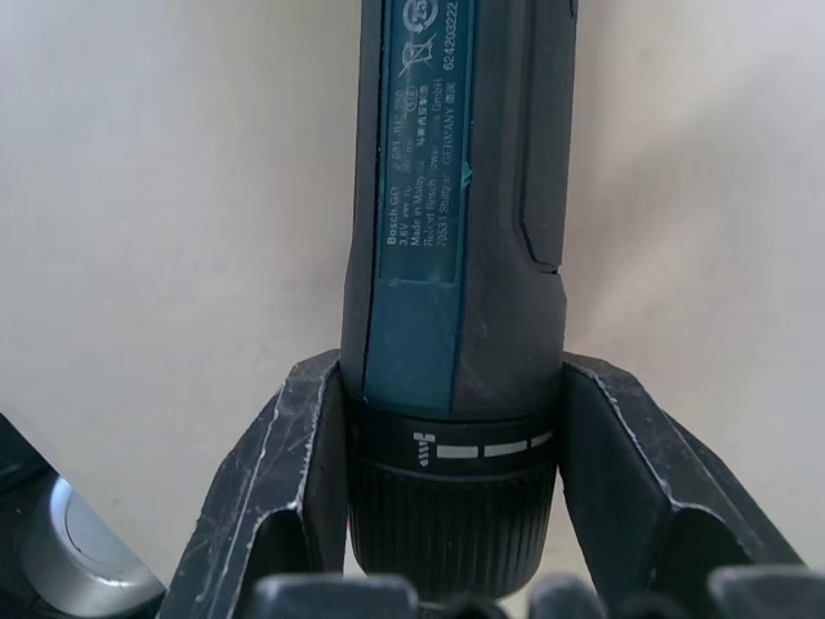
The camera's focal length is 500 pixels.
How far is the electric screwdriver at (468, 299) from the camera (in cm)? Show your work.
Physical size ≈ 3.5 cm
Endpoints: (345, 293), (565, 305)
Apparent size = √((565 - 345)² + (305 - 293)²) = 220 px
Distance = focal length · physical size / apparent size = 500 · 3.5 / 220 = 8.0 cm
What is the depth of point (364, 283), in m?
0.078
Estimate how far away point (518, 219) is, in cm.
7.3
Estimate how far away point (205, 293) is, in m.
0.118
